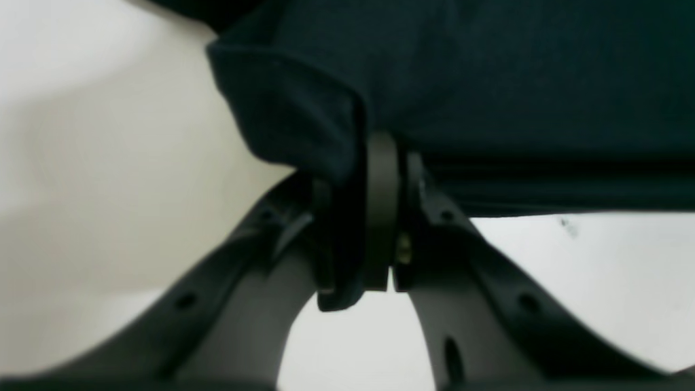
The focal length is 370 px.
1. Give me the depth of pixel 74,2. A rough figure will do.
About 15 centimeters.
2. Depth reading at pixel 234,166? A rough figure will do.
About 16 centimeters.
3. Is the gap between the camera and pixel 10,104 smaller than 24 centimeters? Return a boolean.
True
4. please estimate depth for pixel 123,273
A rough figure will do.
About 17 centimeters.
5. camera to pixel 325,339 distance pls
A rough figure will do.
About 18 centimeters.
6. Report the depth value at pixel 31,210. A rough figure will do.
About 16 centimeters.
